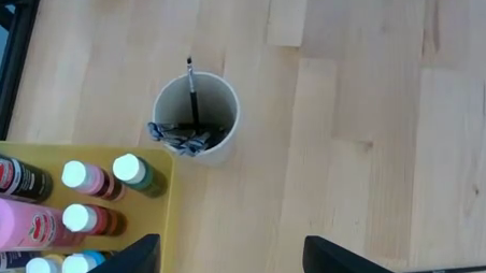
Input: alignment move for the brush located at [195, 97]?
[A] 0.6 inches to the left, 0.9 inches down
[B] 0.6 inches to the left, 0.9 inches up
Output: B
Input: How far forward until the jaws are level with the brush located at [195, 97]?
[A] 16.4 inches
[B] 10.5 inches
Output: B
